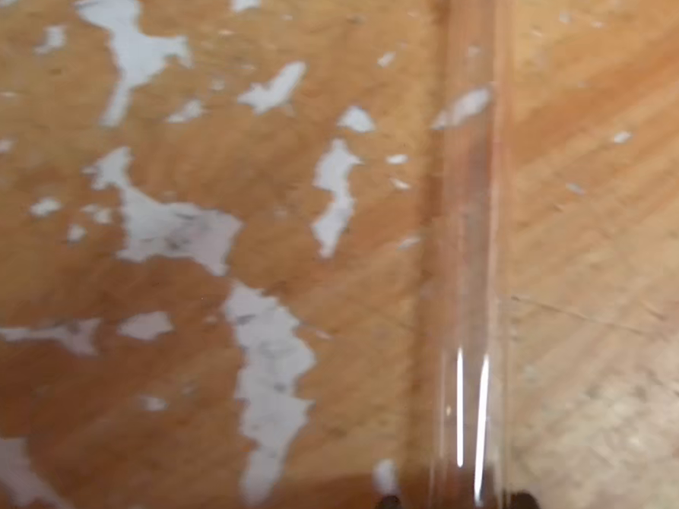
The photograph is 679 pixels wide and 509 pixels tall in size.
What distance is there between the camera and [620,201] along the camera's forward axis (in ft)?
0.324

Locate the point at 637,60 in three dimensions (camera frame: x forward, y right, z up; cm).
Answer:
(10.1, 6.6, 4.1)

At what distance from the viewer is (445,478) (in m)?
0.098

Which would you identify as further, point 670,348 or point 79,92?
point 79,92

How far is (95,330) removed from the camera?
0.111m

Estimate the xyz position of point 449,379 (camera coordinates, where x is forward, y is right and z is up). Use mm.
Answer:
(100, 22, -23)

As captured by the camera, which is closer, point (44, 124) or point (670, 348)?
point (670, 348)

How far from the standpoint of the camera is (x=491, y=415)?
9.8 centimetres

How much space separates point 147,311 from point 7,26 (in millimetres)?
62

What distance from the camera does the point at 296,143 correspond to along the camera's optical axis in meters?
0.109

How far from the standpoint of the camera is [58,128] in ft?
0.380

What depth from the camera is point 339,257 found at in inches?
4.17

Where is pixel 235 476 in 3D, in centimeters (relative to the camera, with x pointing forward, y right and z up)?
(10.5, -1.8, -3.9)

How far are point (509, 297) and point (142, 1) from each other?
0.096m

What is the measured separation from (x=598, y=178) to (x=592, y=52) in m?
0.027

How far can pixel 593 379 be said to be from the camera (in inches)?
3.80

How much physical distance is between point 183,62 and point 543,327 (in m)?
0.090

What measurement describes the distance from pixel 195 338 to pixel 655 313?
0.093m

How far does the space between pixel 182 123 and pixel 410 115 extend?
4.7 cm

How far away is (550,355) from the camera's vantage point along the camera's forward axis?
3.86 inches
